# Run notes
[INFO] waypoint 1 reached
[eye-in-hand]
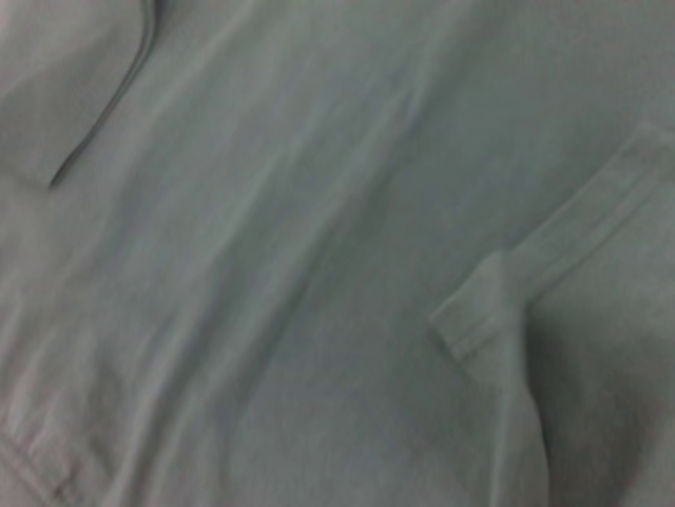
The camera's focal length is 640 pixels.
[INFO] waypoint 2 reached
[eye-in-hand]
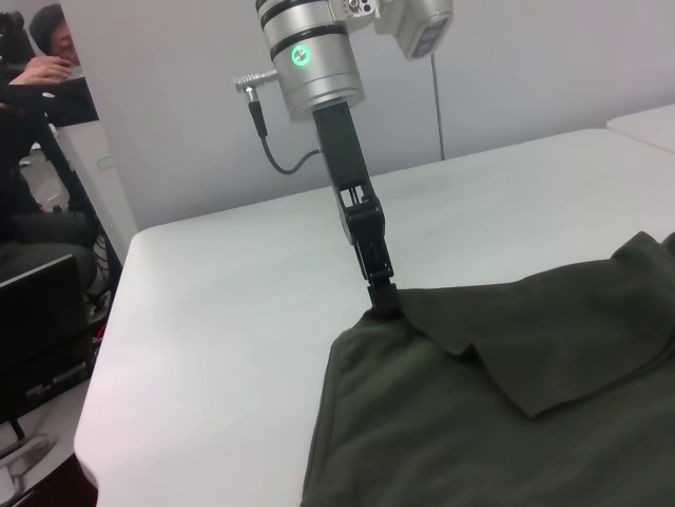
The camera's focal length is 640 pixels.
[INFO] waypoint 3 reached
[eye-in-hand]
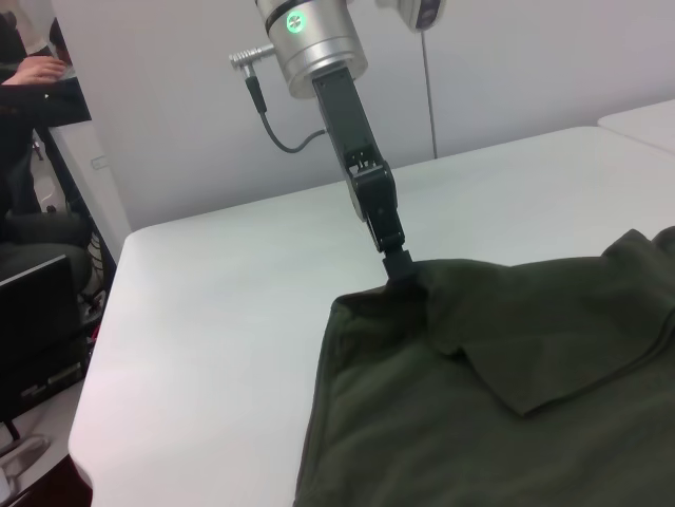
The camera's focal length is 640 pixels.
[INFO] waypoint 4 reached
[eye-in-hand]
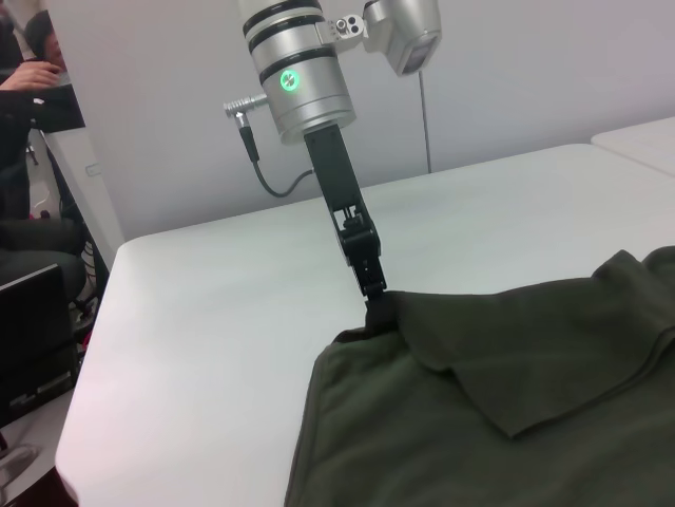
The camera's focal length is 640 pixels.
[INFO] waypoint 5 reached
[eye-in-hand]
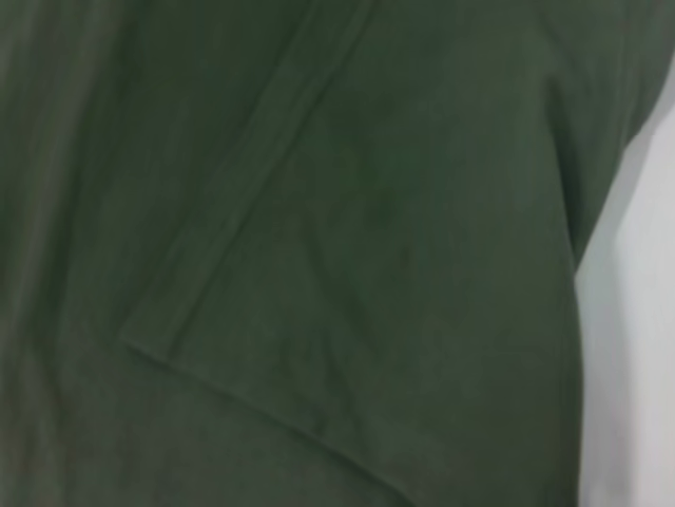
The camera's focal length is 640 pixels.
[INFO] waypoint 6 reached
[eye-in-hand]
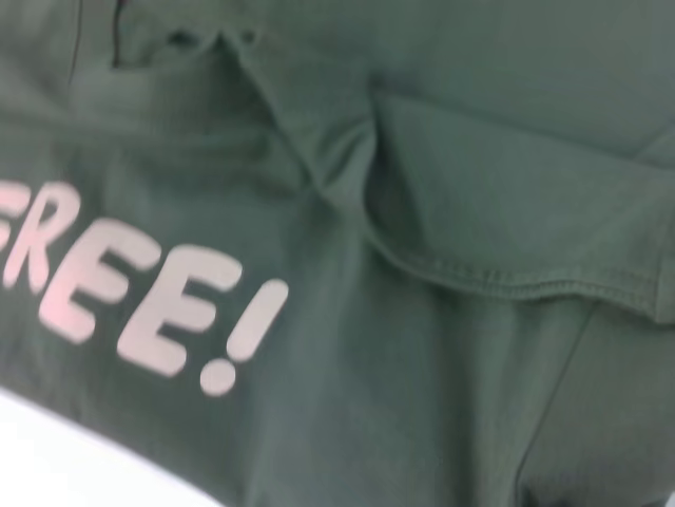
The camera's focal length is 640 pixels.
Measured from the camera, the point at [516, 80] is 253 mm away.
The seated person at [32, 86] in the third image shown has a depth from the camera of 1630 mm.
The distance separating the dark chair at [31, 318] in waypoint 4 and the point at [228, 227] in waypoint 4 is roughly 270 mm.
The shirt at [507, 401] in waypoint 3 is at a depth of 368 mm.
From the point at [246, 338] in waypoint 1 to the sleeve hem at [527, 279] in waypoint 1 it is 115 mm.
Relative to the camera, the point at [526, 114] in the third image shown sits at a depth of 816 mm.
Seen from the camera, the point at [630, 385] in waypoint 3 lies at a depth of 364 mm.
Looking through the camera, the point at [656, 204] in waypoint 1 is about 240 mm away.
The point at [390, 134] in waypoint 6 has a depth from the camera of 266 mm.
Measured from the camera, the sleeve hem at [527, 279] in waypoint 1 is 242 mm away.
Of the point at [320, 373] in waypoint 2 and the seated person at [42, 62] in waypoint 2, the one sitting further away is the seated person at [42, 62] in waypoint 2.
